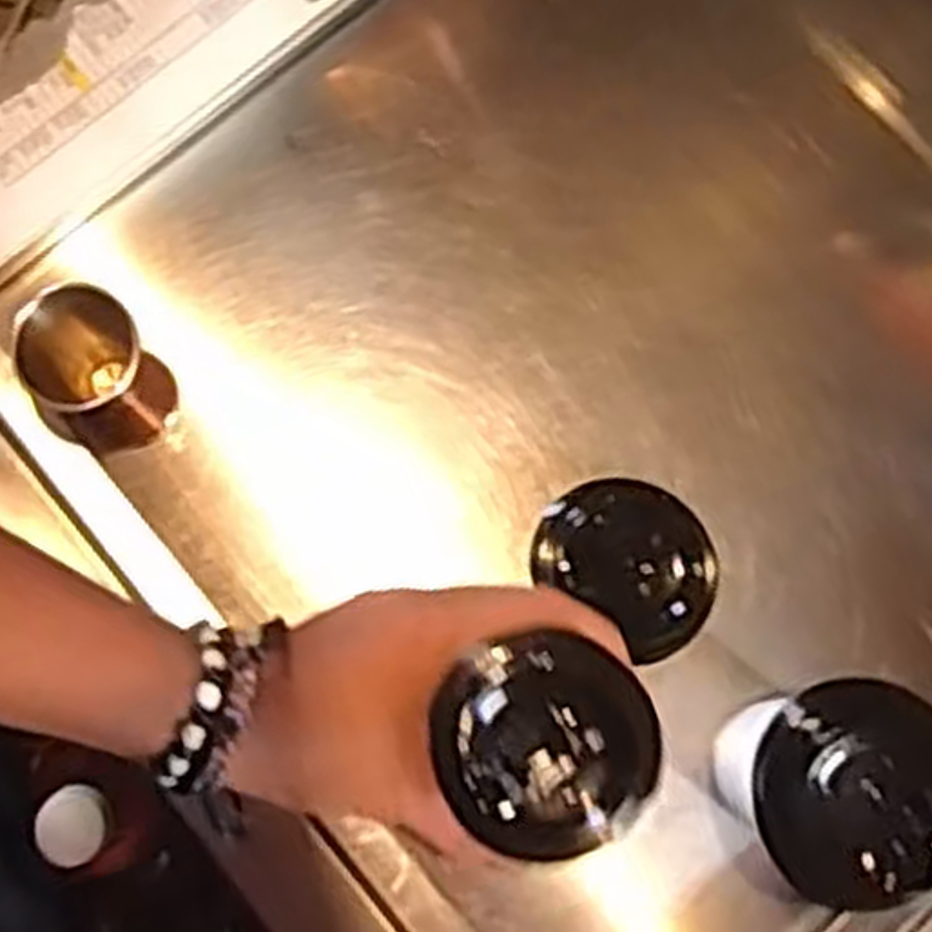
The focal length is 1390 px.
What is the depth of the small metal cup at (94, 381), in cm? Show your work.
Opposite edges: (36, 295), (143, 447)
Actual span ≈ 7.3 cm
Span in the image = √((143 − 36)² + (447 − 295)²) = 186 px
Distance from the camera = focal length × actual span ÷ span in the image = 1390 × 7.3 ÷ 186 = 54.6 cm
